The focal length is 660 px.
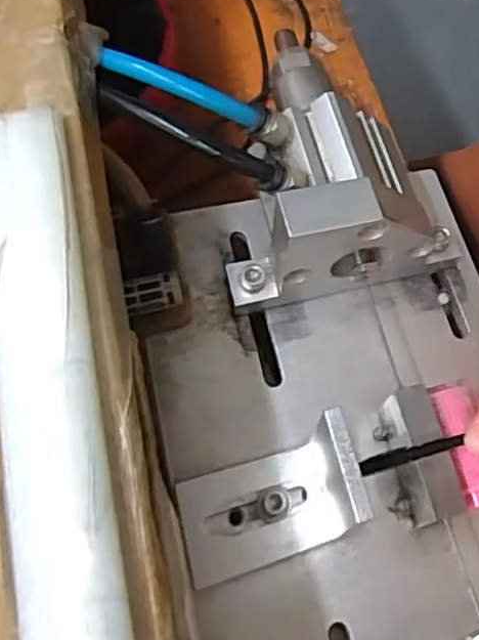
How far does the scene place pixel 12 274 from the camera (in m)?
0.21

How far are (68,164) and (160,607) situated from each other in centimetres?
13.6

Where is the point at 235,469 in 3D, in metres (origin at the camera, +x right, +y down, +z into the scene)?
(0.002, 0.056, 0.274)

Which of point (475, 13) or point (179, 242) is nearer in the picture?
point (179, 242)

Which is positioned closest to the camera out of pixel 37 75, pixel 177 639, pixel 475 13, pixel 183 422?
pixel 177 639

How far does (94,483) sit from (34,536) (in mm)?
18

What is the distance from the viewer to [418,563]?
26.6 cm

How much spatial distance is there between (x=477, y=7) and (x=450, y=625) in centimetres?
124.4

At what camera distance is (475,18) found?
117.6cm

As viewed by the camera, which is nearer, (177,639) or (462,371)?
(177,639)

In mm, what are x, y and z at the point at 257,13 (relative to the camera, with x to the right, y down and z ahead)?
(13, -196, 408)

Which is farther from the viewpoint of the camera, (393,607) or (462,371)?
(462,371)

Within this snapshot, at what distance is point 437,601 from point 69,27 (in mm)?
257

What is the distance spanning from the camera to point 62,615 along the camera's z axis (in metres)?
0.18

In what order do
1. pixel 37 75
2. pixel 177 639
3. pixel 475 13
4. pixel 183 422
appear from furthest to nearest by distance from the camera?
pixel 475 13, pixel 183 422, pixel 37 75, pixel 177 639

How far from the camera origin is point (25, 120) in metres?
0.23

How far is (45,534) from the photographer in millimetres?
187

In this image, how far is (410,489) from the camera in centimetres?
27.1

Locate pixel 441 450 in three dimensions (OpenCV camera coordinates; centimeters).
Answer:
(7.8, 4.8, 25.0)

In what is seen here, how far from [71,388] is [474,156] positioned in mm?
422

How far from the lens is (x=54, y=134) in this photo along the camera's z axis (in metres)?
0.23

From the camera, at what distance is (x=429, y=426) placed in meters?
0.25

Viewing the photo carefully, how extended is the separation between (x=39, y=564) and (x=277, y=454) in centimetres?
11.3
